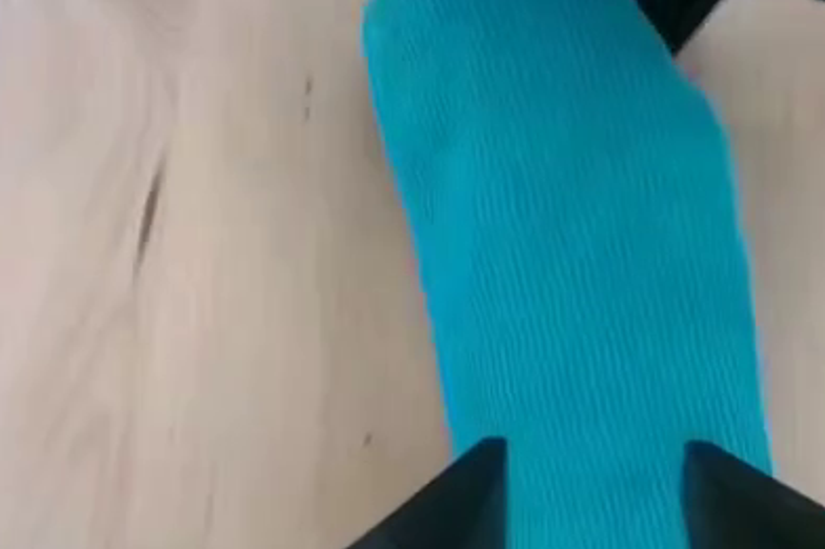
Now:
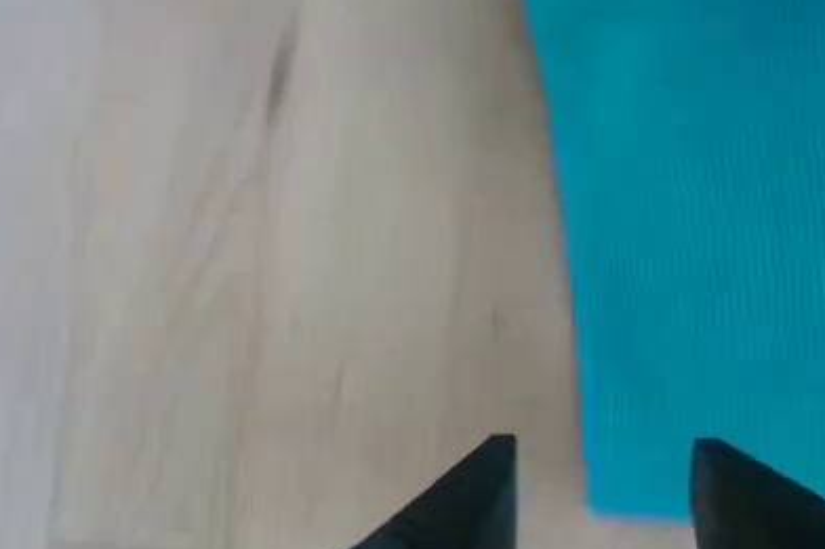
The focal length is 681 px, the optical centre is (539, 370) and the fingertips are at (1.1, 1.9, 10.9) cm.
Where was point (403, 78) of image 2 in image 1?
[274, 206]
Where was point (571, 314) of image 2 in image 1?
[442, 413]
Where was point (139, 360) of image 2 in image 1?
[5, 482]
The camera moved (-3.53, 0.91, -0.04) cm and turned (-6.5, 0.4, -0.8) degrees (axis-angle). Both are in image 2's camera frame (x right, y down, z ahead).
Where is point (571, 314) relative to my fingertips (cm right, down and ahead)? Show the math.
Same point in image 1: (442, 413)
Lens distortion: small
Corrected for the turn = (442, 413) rotated by (6.5, -0.4, 0.8) degrees = (437, 334)
Shift in x = 437 - 571 = -134 px
Pixels from centre = 437 - 539 = -102 px
Depth = (focal length * move right - pixels from centre * move ahead) / shift = (681 * (-3.53) - (-102) * (-0.04)) / (-134) = (-2403.93 - 4.08) / (-134) = -2408.01 / (-134) = 18.0 cm
Right of the camera = (x - centre x) * depth / focal length = (571 - 539) * 18.0 / 681 = 0.8 cm
Down from the camera = (y - centre y) * depth / focal length = (314 - 370) * 18.0 / 681 = -1.5 cm
From the fingertips = (right, down, depth) - fingertips = (0.8, -1.5, 18.0) - (1.1, 1.9, 10.9) = (-0.3, -3.4, 7.1) cm
If I closed now, would that point be between the fingertips? no
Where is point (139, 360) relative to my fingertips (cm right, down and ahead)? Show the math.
Same point in image 1: (5, 482)
Lens distortion: small
Corrected for the turn = (5, 482) rotated by (6.5, -0.4, 0.8) degrees = (3, 397)
Shift in x = 3 - 139 = -136 px
Pixels from centre = 3 - 539 = -536 px
Depth = (focal length * move right - pixels from centre * move ahead) / shift = (681 * (-3.53) - (-536) * (-0.04)) / (-136) = (-2403.93 - 21.44) / (-136) = -2425.37 / (-136) = 17.8 cm
Right of the camera = (x - centre x) * depth / focal length = (139 - 539) * 17.8 / 681 = -10.5 cm
Down from the camera = (y - centre y) * depth / focal length = (360 - 370) * 17.8 / 681 = -0.3 cm
From the fingertips = (right, down, depth) - fingertips = (-10.5, -0.3, 17.8) - (1.1, 1.9, 10.9) = (-11.6, -2.2, 6.9) cm
If I closed now, would that point be between the fingertips? no
